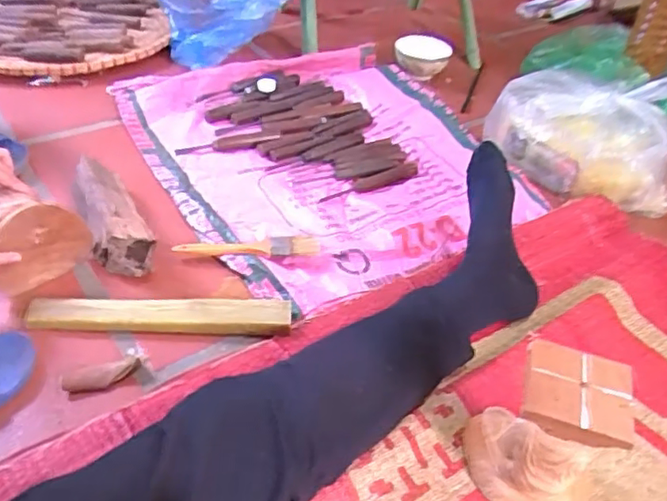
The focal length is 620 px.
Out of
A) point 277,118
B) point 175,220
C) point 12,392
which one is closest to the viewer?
point 12,392

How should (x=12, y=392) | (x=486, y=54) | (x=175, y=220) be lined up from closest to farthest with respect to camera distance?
(x=12, y=392)
(x=175, y=220)
(x=486, y=54)

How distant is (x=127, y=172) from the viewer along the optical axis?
34.48 inches

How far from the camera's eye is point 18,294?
2.336ft

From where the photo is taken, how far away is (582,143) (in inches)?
33.30

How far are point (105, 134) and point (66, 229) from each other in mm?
294

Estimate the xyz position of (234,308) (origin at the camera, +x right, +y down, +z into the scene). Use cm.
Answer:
(-11.1, 6.5, 68.9)

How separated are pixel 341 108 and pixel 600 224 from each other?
1.479ft

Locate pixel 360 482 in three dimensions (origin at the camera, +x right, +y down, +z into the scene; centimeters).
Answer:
(2.4, 21.0, 56.1)

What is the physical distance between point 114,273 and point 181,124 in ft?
1.09

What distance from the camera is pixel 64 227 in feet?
2.30

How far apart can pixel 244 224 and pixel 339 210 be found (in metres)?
0.13

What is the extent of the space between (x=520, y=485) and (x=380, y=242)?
35.8 centimetres

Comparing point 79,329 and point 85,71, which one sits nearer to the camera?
point 79,329

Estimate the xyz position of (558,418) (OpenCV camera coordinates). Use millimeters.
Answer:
(159, 120, 440)

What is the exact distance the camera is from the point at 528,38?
4.444 ft

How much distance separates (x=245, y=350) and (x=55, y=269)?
0.25 metres

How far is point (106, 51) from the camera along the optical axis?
1.11 meters

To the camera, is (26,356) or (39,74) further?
(39,74)

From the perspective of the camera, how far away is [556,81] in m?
0.94

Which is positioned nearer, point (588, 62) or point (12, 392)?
point (12, 392)

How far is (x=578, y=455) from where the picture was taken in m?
0.49

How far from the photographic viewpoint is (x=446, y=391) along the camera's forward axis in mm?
634
